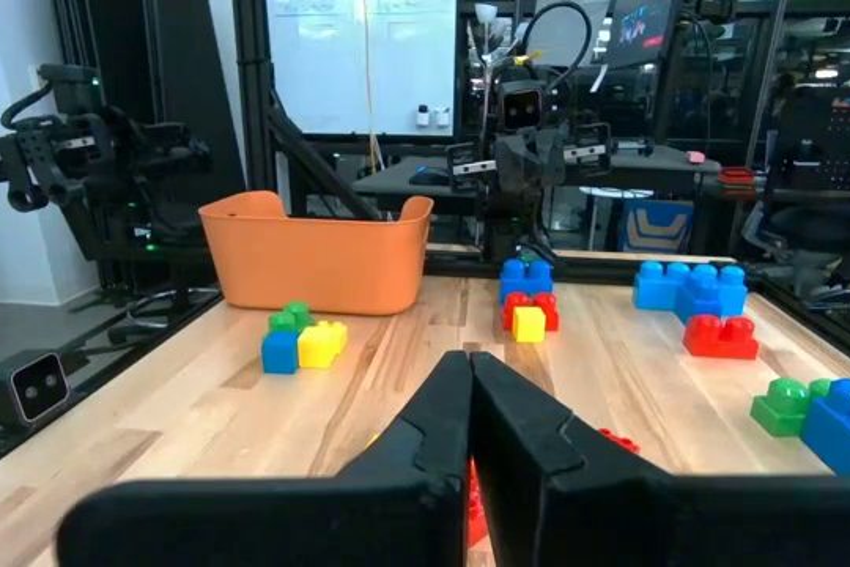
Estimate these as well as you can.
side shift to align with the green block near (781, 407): 10.7in right
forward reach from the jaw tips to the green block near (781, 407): 9.7in
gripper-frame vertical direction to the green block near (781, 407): down
